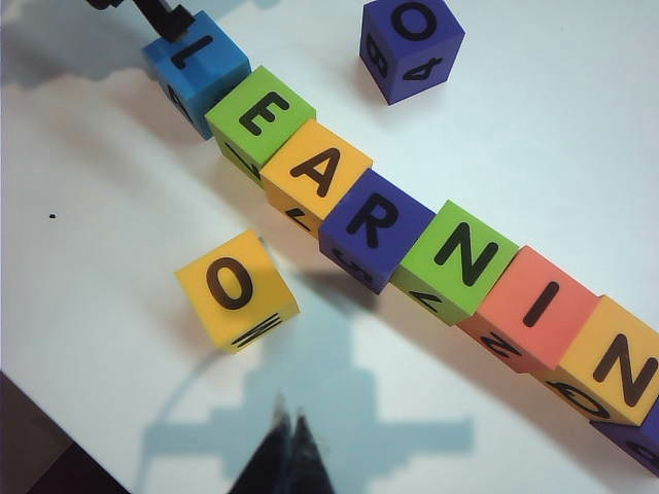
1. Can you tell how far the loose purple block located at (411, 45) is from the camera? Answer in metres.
approximately 0.301 meters
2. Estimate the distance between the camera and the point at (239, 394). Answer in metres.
approximately 0.289 meters
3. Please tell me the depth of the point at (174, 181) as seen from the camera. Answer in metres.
approximately 0.327 meters
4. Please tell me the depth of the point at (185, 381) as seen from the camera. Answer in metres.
approximately 0.291 meters
